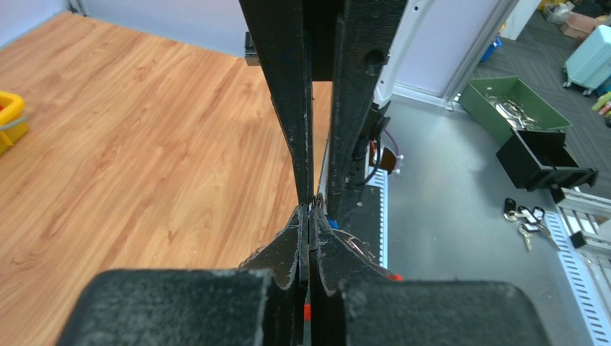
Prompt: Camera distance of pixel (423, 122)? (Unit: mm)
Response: Pixel (423, 122) sits about 762 mm away.

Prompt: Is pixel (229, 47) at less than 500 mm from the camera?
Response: No.

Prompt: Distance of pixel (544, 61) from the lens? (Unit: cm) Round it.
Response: Roughly 328 cm.

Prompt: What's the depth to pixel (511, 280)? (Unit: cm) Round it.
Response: 53 cm from the camera.

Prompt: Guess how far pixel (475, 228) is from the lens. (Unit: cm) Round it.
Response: The depth is 58 cm.

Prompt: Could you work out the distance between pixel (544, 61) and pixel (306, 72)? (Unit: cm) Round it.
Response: approx 419 cm

